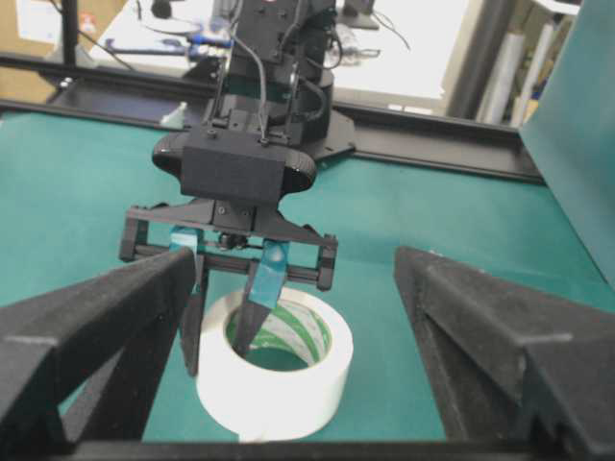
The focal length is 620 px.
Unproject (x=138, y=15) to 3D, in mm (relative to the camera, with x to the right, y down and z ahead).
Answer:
(-397, -541, 1508)

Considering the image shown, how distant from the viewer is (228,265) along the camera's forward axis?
42.8 cm

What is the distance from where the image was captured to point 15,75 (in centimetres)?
101.9

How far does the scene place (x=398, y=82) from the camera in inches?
56.27

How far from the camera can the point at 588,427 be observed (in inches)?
3.08

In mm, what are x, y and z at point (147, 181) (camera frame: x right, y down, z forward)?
(-177, -66, 710)

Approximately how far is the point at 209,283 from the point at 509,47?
10.026 ft

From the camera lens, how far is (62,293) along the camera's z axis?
11.1cm

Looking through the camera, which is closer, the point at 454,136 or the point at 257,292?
the point at 257,292

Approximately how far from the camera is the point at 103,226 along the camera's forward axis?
24.36 inches

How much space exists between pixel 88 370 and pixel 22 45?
295.7cm

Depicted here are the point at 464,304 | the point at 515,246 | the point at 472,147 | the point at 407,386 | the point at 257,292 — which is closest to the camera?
the point at 464,304

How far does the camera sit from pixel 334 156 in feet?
2.838

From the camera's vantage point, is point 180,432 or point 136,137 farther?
point 136,137

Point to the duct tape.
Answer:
(274, 370)

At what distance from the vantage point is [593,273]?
73.8cm

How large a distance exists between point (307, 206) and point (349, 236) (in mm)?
71
